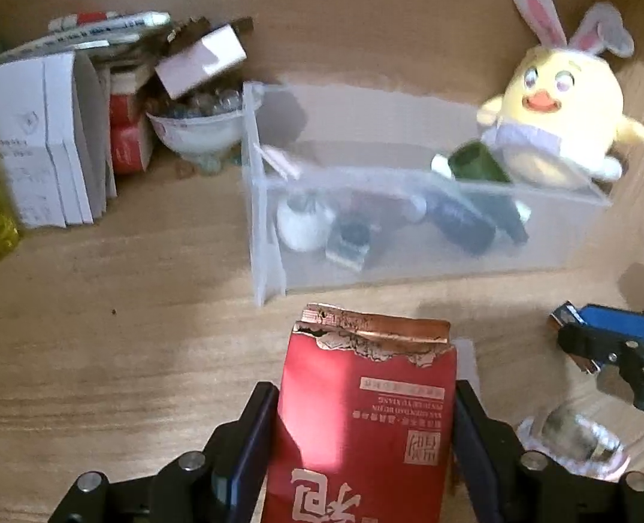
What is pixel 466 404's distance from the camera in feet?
0.31

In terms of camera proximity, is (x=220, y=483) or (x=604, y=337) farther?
(x=604, y=337)

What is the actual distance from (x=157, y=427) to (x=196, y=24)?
0.29 meters

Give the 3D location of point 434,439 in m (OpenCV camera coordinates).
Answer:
(0.032, 0.052, 0.094)

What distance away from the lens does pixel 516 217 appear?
0.21 meters

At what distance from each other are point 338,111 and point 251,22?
0.419ft

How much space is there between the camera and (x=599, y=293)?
0.809ft

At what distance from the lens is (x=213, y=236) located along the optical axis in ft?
0.81

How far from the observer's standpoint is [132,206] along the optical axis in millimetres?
266

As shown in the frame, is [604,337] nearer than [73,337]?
Yes

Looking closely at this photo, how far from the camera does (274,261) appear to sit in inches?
7.44

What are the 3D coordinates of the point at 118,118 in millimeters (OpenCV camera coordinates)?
(-164, -116, 246)

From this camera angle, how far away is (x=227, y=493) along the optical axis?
0.07m

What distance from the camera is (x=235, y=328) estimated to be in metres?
0.19

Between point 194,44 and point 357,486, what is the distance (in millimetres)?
318

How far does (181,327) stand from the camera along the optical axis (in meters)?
0.19

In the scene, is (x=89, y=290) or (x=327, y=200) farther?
(x=89, y=290)

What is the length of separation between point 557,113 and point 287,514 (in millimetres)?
406

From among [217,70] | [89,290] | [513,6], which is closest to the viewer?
[89,290]

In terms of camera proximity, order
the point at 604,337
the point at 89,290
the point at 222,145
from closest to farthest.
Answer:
the point at 604,337 < the point at 89,290 < the point at 222,145

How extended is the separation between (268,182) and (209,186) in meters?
0.16

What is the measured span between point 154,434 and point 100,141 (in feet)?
0.70

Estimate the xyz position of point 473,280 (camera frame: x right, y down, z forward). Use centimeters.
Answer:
(10.5, 1.2, 24.1)
